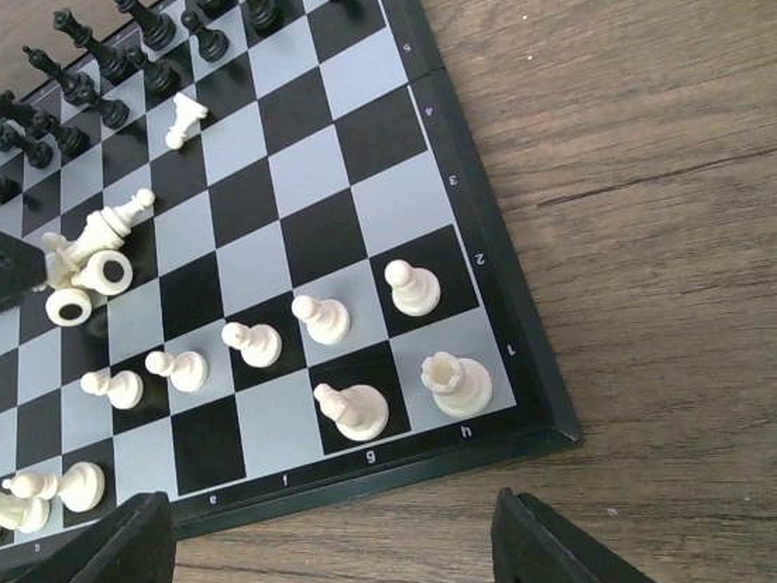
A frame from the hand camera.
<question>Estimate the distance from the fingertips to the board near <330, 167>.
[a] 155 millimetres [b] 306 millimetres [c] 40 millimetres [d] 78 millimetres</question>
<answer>[a]</answer>
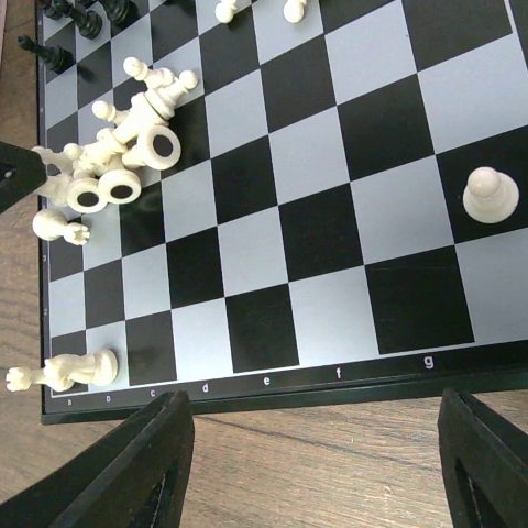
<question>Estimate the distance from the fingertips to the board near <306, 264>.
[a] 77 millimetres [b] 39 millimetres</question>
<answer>[a]</answer>
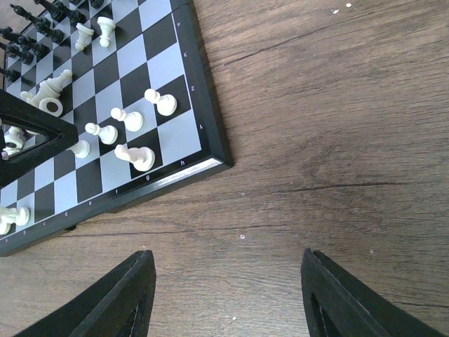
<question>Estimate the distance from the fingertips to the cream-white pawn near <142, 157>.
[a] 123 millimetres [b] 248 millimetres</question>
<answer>[a]</answer>
